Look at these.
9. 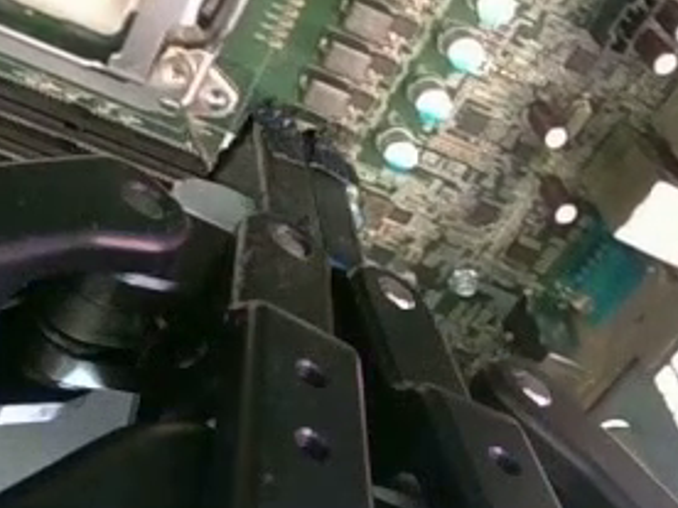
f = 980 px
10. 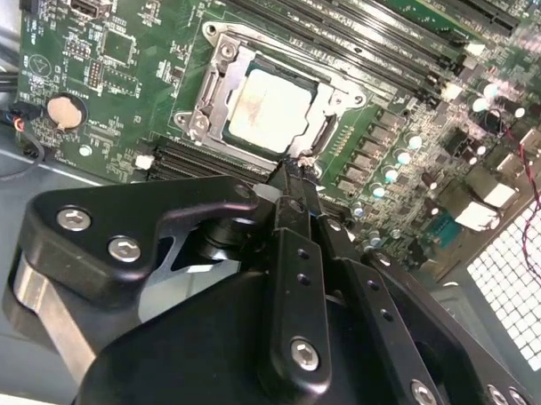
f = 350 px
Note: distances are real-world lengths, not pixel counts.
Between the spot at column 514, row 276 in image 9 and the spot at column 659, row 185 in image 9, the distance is 2.2 inches.
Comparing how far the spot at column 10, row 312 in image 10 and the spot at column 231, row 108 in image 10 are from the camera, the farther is the spot at column 231, row 108 in image 10.
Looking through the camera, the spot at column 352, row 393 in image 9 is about 3.7 inches away.
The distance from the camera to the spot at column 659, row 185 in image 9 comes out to 8.7 inches.
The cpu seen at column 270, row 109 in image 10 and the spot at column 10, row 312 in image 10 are 6.4 inches apart.
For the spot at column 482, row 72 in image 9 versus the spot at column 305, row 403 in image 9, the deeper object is the spot at column 482, row 72 in image 9.
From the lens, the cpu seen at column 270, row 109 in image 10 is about 8.2 inches away.
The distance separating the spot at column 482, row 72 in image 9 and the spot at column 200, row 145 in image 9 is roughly 2.7 inches.
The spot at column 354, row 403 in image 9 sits 3.6 inches from the camera.
